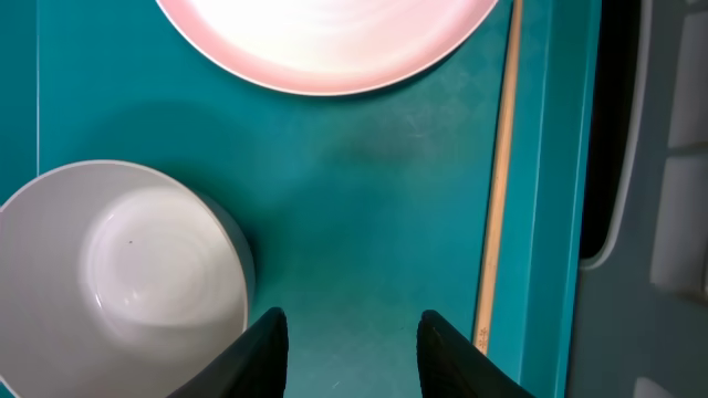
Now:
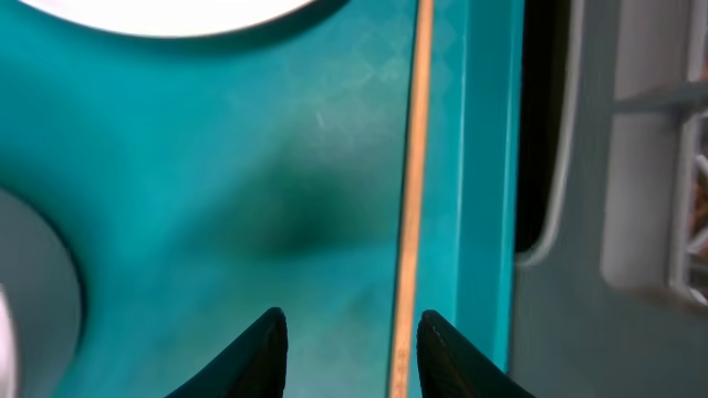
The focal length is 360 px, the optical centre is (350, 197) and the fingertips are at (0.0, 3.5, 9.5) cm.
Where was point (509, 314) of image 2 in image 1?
[573, 308]
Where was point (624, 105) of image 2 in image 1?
[676, 152]
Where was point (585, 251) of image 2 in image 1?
[638, 260]
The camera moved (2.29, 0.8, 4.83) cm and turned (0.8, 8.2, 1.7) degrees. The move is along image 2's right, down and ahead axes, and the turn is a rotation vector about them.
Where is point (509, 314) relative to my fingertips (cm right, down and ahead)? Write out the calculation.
Same point in image 1: (573, 308)
Lens distortion: small
Without the rotation = (573, 308) rotated by (-0.8, -8.2, -1.7) degrees = (511, 300)
Parallax in y = 300 - 314 = -14 px
Pixels from centre = 300 - 197 = 103 px
Depth = (focal length × move down - pixels from centre × move ahead) / parallax = (360 × 0.8 - 103 × 4.83) / (-14) = (288 - 497.49) / (-14) = -209.49 / (-14) = 15.0 cm
Right of the camera = (x - centre x) × depth / focal length = (509 - 350) × 15.0 / 360 = 6.6 cm
Down from the camera = (y - centre y) × depth / focal length = (314 - 197) × 15.0 / 360 = 4.9 cm
From the fingertips = (right, down, depth) - fingertips = (6.6, 4.9, 15.0) - (0.0, 3.5, 9.5) = (6.6, 1.4, 5.5) cm
Between the fingers? no
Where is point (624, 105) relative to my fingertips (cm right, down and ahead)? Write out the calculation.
Same point in image 1: (676, 152)
Lens distortion: small
Without the rotation = (676, 152) rotated by (-0.8, -8.2, -1.7) degrees = (591, 154)
Parallax in y = 154 - 105 = 49 px
Pixels from centre = 154 - 197 = -43 px
Depth = (focal length × move down - pixels from centre × move ahead) / parallax = (360 × 0.8 - (-43) × 4.83) / 49 = (288 - (-207.69)) / 49 = 495.69 / 49 = 10.1 cm
Right of the camera = (x - centre x) × depth / focal length = (624 - 350) × 10.1 / 360 = 7.7 cm
Down from the camera = (y - centre y) × depth / focal length = (105 - 197) × 10.1 / 360 = -2.6 cm
From the fingertips = (right, down, depth) - fingertips = (7.7, -2.6, 10.1) - (0.0, 3.5, 9.5) = (7.7, -6.1, 0.6) cm
Between the fingers? no
